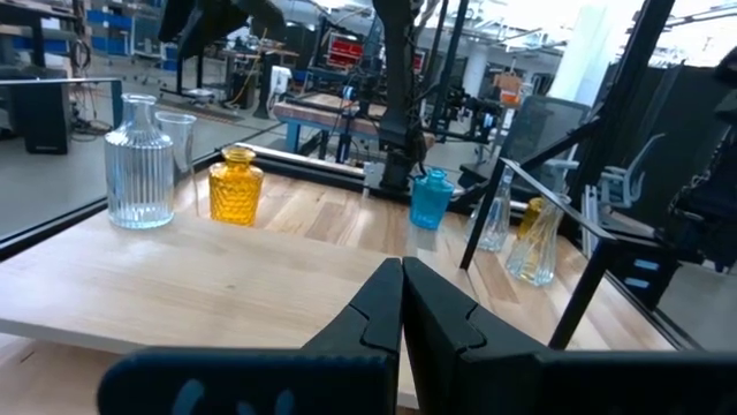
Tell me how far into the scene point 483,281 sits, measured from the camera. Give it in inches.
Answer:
Approx. 20.1 in.
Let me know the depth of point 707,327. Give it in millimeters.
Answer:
Approx. 2505 mm.
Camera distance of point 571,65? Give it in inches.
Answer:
Approx. 139.2 in.
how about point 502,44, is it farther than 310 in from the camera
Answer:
No.
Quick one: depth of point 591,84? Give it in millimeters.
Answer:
Approx. 3536 mm.
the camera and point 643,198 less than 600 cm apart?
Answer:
Yes.
